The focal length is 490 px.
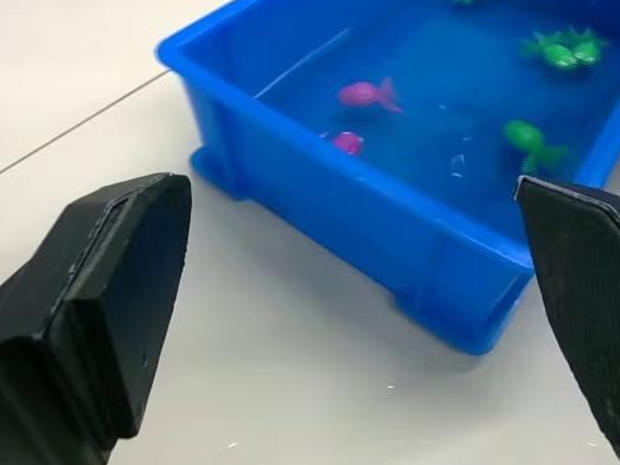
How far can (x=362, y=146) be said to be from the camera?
0.269 metres

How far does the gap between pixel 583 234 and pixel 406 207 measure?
0.091 m

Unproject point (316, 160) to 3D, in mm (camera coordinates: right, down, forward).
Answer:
(2, -27, 180)

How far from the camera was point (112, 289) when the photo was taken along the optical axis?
6.2 centimetres

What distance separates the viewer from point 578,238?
0.076 metres

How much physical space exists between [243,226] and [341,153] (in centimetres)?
9.2

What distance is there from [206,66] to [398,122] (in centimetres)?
11.0

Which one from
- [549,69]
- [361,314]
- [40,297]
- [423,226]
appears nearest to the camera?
[40,297]

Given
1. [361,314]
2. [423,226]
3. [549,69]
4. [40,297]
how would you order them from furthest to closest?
[549,69] > [361,314] > [423,226] > [40,297]

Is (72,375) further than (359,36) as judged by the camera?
No

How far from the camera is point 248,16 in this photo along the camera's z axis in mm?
238

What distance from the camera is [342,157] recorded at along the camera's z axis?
0.178 meters

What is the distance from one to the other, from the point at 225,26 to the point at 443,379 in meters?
0.188

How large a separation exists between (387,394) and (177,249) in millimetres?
141

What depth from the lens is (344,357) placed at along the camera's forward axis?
0.701ft

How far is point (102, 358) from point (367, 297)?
0.573 feet

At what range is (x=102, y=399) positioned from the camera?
0.220 feet

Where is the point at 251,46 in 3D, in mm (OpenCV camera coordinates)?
(-30, -96, 250)

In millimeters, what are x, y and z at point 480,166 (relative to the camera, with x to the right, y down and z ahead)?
(90, -35, 256)

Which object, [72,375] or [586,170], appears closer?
[72,375]

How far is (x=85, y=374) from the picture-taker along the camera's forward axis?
0.207 feet

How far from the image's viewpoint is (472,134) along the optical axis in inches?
10.56
